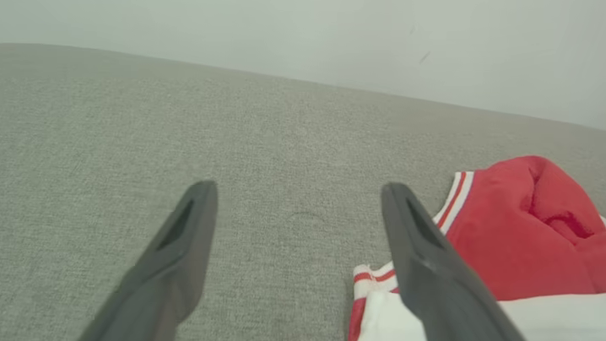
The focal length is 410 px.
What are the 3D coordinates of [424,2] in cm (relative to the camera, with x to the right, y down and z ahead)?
(17.3, -23.9, 58.5)

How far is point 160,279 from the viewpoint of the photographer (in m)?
0.075

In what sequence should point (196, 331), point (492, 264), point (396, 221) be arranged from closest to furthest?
point (396, 221)
point (196, 331)
point (492, 264)

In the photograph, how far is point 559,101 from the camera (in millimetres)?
683

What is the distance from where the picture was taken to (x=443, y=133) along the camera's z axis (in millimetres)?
381

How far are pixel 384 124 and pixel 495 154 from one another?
0.334 ft

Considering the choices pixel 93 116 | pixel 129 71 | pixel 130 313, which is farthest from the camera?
pixel 129 71

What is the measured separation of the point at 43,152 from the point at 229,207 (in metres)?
0.130

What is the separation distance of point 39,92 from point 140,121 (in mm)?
99

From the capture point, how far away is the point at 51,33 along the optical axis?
22.25 inches

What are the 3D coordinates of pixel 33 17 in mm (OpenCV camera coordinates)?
(-383, -219, 552)

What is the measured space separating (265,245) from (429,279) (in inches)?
5.93

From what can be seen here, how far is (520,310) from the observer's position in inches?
7.45

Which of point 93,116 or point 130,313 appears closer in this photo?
point 130,313

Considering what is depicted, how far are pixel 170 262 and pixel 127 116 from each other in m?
0.257

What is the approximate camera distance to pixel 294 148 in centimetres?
30.6

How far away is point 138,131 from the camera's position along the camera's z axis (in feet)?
0.945

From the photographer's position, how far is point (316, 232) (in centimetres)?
23.7

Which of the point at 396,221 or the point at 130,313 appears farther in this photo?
the point at 396,221

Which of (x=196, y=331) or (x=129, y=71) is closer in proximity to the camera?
(x=196, y=331)

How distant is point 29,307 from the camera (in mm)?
170

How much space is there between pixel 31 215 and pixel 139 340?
187 millimetres

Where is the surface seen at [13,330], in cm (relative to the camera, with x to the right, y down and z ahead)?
(-12.3, 6.8, 16.1)
